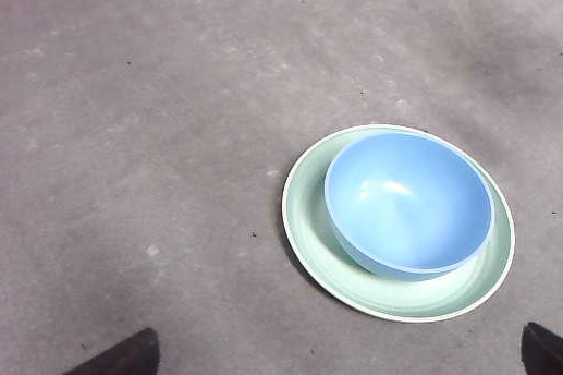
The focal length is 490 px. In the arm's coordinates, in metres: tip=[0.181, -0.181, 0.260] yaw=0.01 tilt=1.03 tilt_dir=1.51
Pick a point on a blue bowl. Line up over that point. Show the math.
Blue bowl: pixel (409, 204)
Spot straight below the gripper: below the picture
Error right in the picture ≈ 0.087 m
Error up in the picture ≈ 0.239 m
Picture right, in the arm's axes = (cos(yaw), sin(yaw)) = (cos(0.01), sin(0.01)) = (1.000, 0.010)
Picture up, in the arm's axes = (-sin(yaw), cos(yaw)) = (-0.010, 1.000)
Move = error right · picture right + error up · picture up = 0.087 · (1.000, 0.010) + 0.239 · (-0.010, 1.000) = (0.085, 0.240) m
Goal = tip + move = (0.181, -0.181) + (0.085, 0.240) = (0.266, 0.059) m
Distance to move = √(0.085² + 0.240²) = 0.255 m
Lined up to begin with (within 0.02 m)? 0.255 ≥ 0.02, so no
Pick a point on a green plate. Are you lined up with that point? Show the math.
Green plate: pixel (310, 226)
Spot straight below the gripper: below the picture
Error right in the picture ≈ -0.003 m
Error up in the picture ≈ 0.202 m
Picture right, in the arm's axes = (cos(yaw), sin(yaw)) = (cos(0.01), sin(0.01)) = (1.000, 0.010)
Picture up, in the arm's axes = (-sin(yaw), cos(yaw)) = (-0.010, 1.000)
Move = error right · picture right + error up · picture up = -0.003 · (1.000, 0.010) + 0.202 · (-0.010, 1.000) = (-0.005, 0.202) m
Goal = tip + move = (0.181, -0.181) + (-0.005, 0.202) = (0.176, 0.021) m
Distance to move = √((-0.005)² + 0.202²) = 0.202 m
Lined up (within 0.02 m)? 0.202 ≥ 0.02, so no
